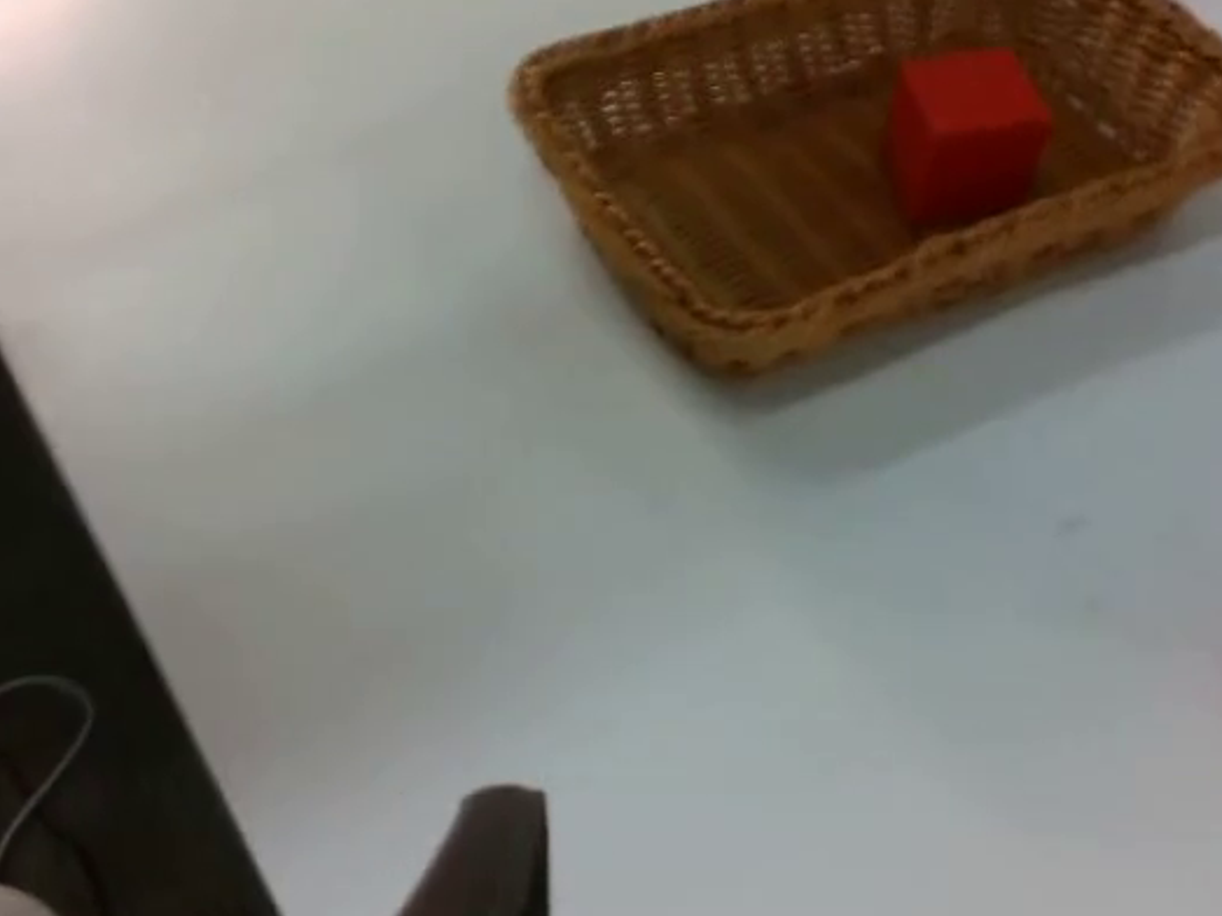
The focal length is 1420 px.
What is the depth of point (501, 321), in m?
0.603
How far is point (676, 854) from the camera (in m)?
0.449
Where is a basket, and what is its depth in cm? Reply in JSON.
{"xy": [711, 136], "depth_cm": 65.2}
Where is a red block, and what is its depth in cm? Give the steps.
Position in the image: (973, 120)
Endpoints: (888, 147), (1050, 124)
Size in pixels = sqrt((1050 - 888)**2 + (147 - 124)**2) = 164 px
True size ~ 6.6 cm
Depth = focal length * true size / size in pixels = 1420 * 6.6 / 164 = 57.1 cm
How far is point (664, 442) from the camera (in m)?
0.559
